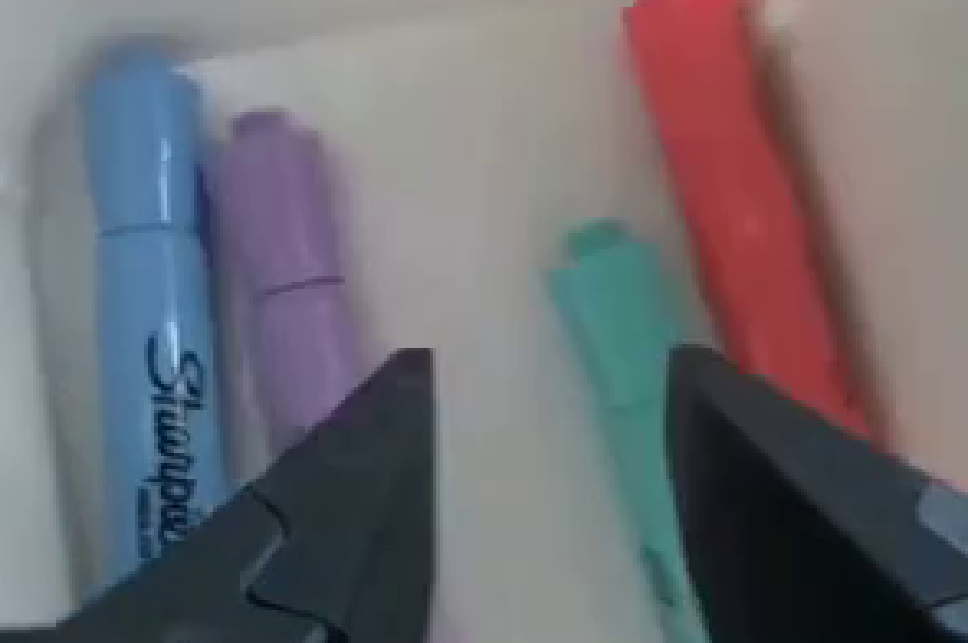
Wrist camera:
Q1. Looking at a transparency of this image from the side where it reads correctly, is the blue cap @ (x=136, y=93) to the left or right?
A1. left

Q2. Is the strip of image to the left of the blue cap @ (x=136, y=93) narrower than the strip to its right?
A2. yes

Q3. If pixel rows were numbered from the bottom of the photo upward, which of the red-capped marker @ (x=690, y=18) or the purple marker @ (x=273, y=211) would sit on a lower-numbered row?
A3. the purple marker

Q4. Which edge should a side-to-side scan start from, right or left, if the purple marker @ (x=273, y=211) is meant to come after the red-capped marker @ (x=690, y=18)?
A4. right

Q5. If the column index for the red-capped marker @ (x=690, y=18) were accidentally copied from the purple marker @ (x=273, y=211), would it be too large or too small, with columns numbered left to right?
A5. too small

